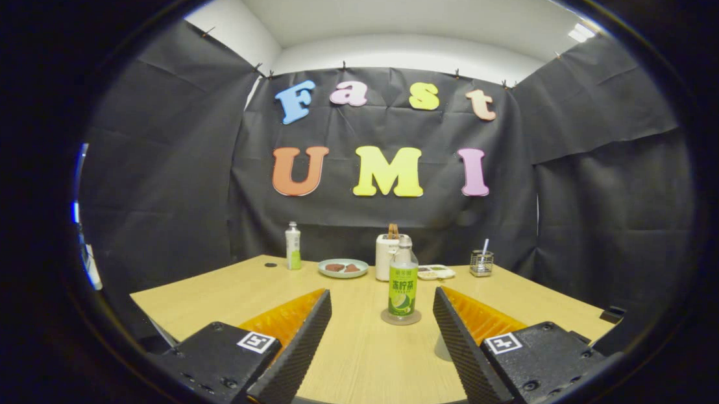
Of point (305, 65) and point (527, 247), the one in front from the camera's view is point (527, 247).
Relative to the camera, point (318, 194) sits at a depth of 1051mm.
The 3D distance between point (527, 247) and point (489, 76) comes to 1445mm.
